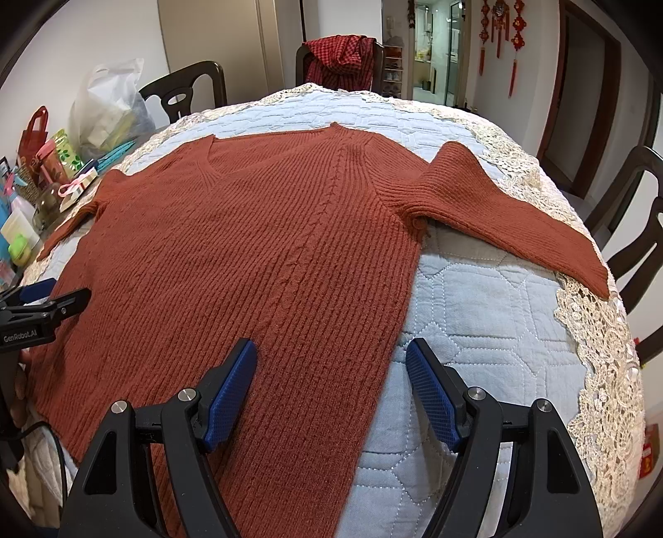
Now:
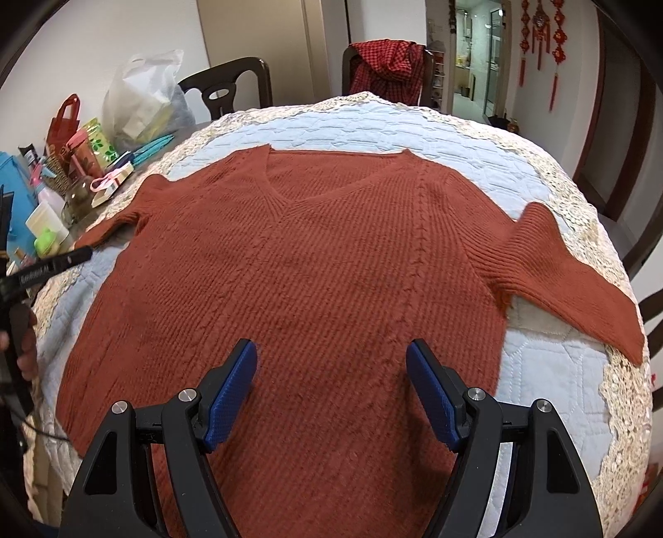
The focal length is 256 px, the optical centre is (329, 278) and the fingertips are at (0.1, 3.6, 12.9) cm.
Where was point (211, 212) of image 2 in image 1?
[158, 192]
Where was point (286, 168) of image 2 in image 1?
[224, 151]
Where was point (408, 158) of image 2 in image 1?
[335, 130]
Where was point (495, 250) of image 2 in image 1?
[405, 185]
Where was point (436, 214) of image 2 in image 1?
[352, 167]
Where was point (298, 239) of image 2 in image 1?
[223, 200]
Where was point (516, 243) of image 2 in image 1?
[427, 176]
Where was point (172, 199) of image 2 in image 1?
[127, 188]
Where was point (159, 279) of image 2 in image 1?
[110, 249]
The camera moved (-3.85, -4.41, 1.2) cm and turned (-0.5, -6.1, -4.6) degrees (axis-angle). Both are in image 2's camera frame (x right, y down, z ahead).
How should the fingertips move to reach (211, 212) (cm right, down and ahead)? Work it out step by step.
Match in image 1: (158, 192)
Lens distortion: too large to triangulate
Depth by eye ≈ 22.9 cm
Right of the camera ≈ -11.6 cm
Down from the camera ≈ -6.6 cm
From the fingertips = (right, down, depth) - fingertips = (-11.6, -6.6, 22.9) - (0.1, 3.6, 12.9) = (-11.7, -10.2, 10.0) cm
Between the fingers? no
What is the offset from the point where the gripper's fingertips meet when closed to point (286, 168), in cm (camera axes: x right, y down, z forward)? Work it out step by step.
Match in image 1: (224, 151)
Lens distortion: too large to triangulate
Depth by eye ≈ 26.6 cm
Right of the camera ≈ -4.8 cm
Down from the camera ≈ -12.3 cm
From the fingertips = (right, down, depth) - fingertips = (-4.8, -12.3, 26.6) - (0.1, 3.6, 12.9) = (-4.9, -15.9, 13.7) cm
Between the fingers? no
